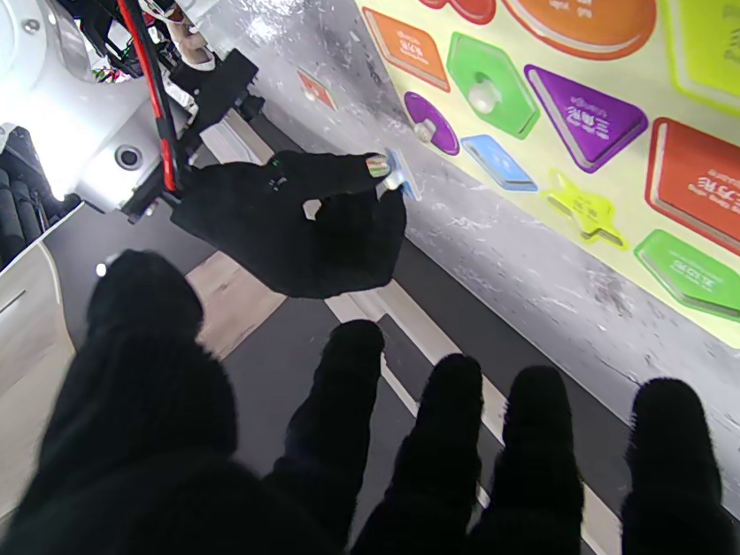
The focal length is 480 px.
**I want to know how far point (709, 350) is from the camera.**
around 22.7 cm

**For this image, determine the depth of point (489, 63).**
around 19.9 cm

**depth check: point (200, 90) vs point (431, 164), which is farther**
point (431, 164)

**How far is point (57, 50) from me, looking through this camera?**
around 21.9 cm

